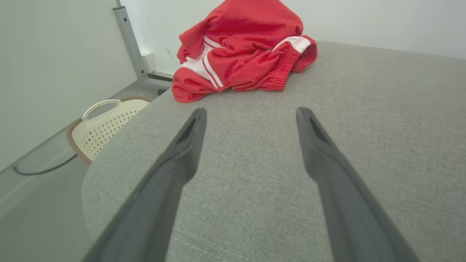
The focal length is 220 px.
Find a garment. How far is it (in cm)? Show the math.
Position in the image: (245, 46)
Edges: (188, 102), (289, 9)
Apparent span = √((289 - 188)² + (102 - 9)²) = 137 px
True span ≈ 22.6 cm
Depth = focal length · true span / apparent span = 220 · 22.6 / 137 = 36.3 cm
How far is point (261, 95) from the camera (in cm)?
32.9
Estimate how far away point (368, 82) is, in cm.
33.3
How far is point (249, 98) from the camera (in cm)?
32.6
